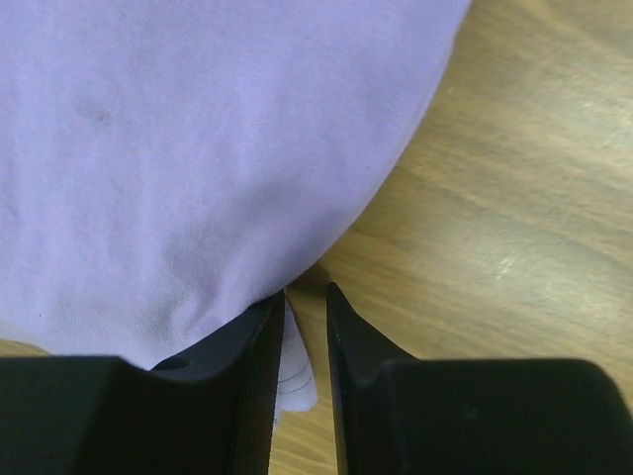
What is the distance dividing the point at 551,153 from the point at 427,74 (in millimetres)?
46

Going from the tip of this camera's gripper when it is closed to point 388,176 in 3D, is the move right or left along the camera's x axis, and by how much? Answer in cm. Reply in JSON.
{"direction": "right", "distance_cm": 3.0}

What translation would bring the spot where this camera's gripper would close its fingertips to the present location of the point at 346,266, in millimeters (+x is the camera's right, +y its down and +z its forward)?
(17, -9, -1)

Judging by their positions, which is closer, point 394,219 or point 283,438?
point 394,219

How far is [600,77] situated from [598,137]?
17 mm

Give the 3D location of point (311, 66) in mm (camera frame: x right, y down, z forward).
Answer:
(-2, -52, 115)

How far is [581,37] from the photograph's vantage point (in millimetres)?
106

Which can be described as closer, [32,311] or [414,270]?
[414,270]

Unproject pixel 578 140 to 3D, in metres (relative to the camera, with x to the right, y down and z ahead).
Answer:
(0.078, -0.031, 0.116)

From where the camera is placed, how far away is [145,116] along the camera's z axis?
128 mm

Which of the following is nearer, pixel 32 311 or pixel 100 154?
pixel 100 154

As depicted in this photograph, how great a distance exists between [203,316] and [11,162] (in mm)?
92

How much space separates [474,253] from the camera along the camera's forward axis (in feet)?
0.447

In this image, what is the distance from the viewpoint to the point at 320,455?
0.639 ft

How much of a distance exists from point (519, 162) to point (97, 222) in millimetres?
152

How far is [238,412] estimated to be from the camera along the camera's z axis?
0.070 m

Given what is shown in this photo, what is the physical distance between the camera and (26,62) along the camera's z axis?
0.416 ft

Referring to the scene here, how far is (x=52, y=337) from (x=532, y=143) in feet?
0.691

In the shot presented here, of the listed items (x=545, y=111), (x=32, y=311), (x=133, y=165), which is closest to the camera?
(x=545, y=111)

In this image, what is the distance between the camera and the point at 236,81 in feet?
0.393

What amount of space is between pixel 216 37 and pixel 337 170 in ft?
0.179

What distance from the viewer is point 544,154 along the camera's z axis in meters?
0.119

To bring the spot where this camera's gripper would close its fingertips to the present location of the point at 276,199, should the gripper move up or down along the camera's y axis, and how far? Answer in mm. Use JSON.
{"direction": "up", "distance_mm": 33}

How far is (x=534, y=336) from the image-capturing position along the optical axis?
145 millimetres

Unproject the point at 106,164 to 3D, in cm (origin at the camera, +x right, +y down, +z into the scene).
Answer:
(-7.6, -2.8, 13.8)

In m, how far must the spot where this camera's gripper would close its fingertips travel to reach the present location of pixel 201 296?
0.040

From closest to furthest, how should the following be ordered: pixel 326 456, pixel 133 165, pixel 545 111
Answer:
pixel 545 111 < pixel 133 165 < pixel 326 456
